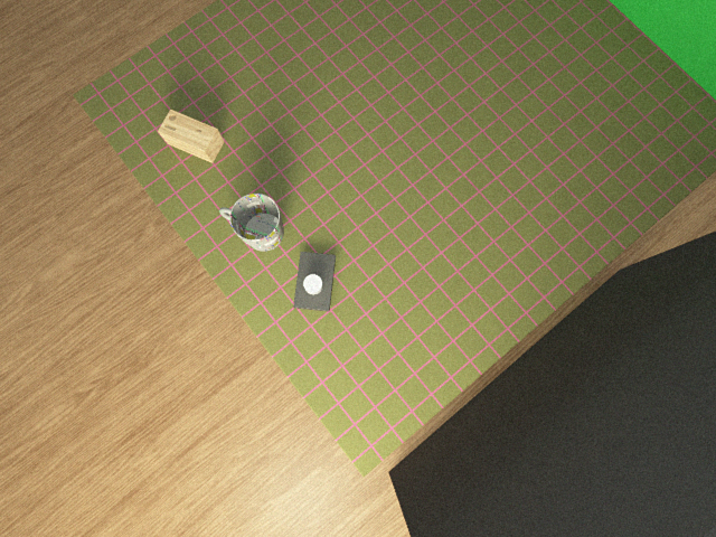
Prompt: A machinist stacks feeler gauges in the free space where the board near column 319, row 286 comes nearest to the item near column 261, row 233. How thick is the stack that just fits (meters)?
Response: 0.05

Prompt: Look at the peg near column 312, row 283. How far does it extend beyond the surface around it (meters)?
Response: 0.02

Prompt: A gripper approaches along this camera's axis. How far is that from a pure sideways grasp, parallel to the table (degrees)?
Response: 78

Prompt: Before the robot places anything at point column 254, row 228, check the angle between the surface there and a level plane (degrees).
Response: 0

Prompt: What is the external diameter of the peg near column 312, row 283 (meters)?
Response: 0.04

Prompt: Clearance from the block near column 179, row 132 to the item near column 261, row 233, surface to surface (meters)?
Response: 0.13

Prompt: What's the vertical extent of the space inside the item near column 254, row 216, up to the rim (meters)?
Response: 0.09

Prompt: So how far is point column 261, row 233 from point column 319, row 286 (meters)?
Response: 0.17

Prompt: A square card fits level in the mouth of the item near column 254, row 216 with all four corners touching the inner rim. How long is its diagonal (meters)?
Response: 0.09

